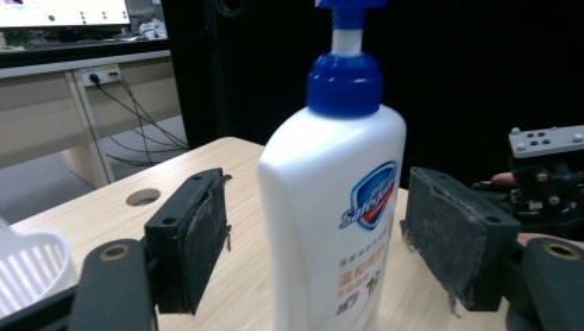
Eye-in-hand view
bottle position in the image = column 333, row 208
